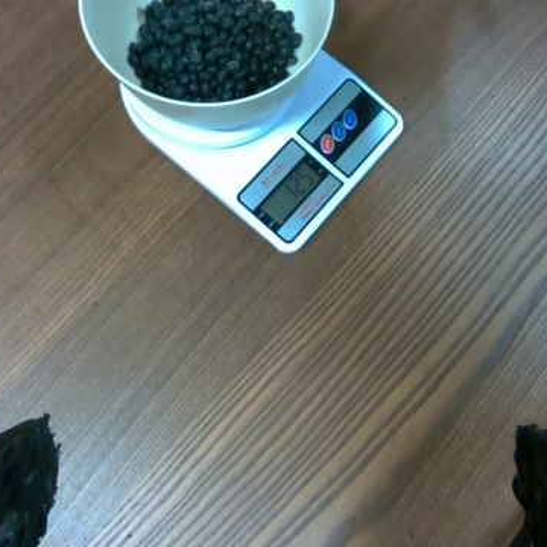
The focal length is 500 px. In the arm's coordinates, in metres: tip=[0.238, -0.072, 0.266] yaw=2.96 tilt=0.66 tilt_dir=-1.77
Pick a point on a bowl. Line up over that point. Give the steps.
Bowl: at (101, 44)
Where the gripper would land: (288, 395)
Gap right in the image ≈ -0.125 m
Gap up in the image ≈ 0.223 m
Image right, in the arm's axes = (cos(yaw), sin(yaw)) = (cos(2.96), sin(2.96)) = (-0.984, 0.181)
Image up, in the arm's axes = (-sin(yaw), cos(yaw)) = (-0.181, -0.984)
Move = gap right * image right + gap up * image up = -0.125 * (-0.984, 0.181) + 0.223 * (-0.181, -0.984) = (0.083, -0.242) m
Goal = tip + move = (0.238, -0.072) + (0.083, -0.242) = (0.321, -0.314) m
Length of the move = sqrt(0.083^2 + (-0.242)^2) = 0.256 m
Already lined up (within 0.02 m)? 0.256 >= 0.02, so no
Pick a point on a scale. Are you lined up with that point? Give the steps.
Scale: at (303, 183)
Where the gripper would land: (288, 395)
Gap right in the image ≈ 0.009 m
Gap up in the image ≈ 0.161 m
Image right, in the arm's axes = (cos(yaw), sin(yaw)) = (cos(2.96), sin(2.96)) = (-0.984, 0.181)
Image up, in the arm's axes = (-sin(yaw), cos(yaw)) = (-0.181, -0.984)
Move = gap right * image right + gap up * image up = 0.009 * (-0.984, 0.181) + 0.161 * (-0.181, -0.984) = (-0.038, -0.157) m
Goal = tip + move = (0.238, -0.072) + (-0.038, -0.157) = (0.200, -0.229) m
Length of the move = sqrt((-0.038)^2 + (-0.157)^2) = 0.162 m
Lined up (within 0.02 m)? 0.162 >= 0.02, so no
